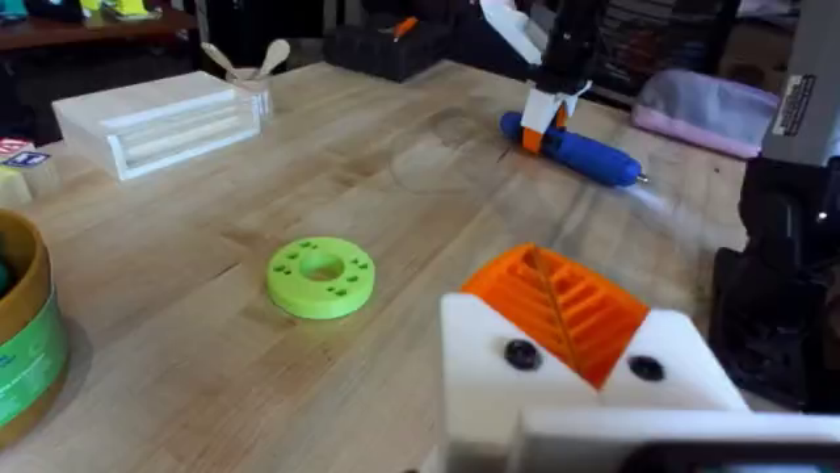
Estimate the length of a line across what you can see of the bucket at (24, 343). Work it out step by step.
Physical size ~ 12.1 cm
Opposite edges: (34, 225), (34, 425)
Apparent size = 425 - 225 = 200 px
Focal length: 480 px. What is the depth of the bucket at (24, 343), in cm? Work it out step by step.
Distance from the camera = focal length * physical size / apparent size = 480 * 12.1 / 200 = 29.0 cm
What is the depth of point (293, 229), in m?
0.483
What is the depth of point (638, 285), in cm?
47.4
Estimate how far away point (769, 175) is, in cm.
38.8
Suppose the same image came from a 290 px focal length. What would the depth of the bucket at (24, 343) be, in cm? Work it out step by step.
Distance from the camera = focal length * physical size / apparent size = 290 * 12.1 / 200 = 17.5 cm
